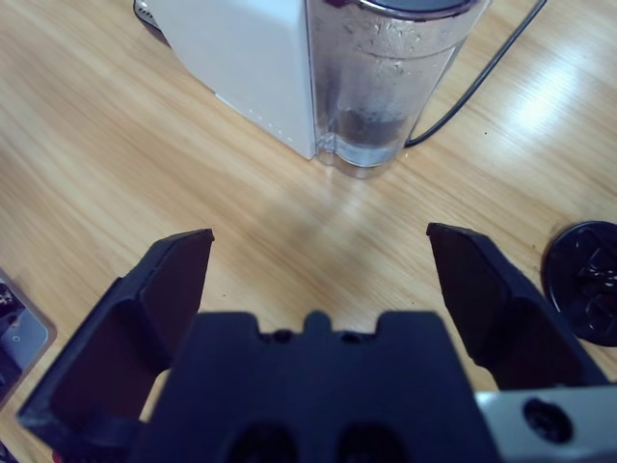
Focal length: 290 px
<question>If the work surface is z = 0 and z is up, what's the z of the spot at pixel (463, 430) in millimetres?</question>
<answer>216 mm.</answer>
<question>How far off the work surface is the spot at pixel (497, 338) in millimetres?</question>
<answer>174 mm.</answer>
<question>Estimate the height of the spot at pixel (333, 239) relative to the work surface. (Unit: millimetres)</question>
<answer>0 mm.</answer>
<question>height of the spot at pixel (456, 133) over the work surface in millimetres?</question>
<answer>0 mm.</answer>
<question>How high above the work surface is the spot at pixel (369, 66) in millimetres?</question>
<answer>136 mm.</answer>
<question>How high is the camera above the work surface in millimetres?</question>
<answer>262 mm.</answer>
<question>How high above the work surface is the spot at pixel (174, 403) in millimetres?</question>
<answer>214 mm.</answer>
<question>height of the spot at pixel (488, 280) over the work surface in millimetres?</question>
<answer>175 mm.</answer>
